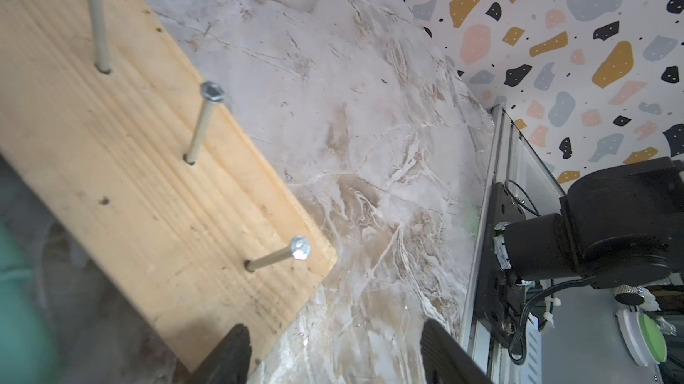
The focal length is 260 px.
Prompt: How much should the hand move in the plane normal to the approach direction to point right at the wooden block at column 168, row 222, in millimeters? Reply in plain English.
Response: The alignment correction needed for the wooden block at column 168, row 222 in the gripper's frame is 68 mm to the left and 28 mm up.

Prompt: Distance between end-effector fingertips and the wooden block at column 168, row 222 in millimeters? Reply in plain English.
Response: The gap from the gripper tips to the wooden block at column 168, row 222 is around 78 mm.

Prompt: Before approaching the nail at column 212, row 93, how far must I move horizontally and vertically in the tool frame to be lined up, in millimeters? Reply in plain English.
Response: The alignment correction needed for the nail at column 212, row 93 in the gripper's frame is 44 mm to the left and 74 mm up.

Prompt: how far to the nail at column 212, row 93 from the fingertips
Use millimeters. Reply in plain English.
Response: Measured at the fingertips, my distance to the nail at column 212, row 93 is 94 mm.

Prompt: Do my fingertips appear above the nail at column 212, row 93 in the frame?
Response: No.

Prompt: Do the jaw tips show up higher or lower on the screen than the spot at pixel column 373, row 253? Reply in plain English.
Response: The jaw tips are lower in the camera image.

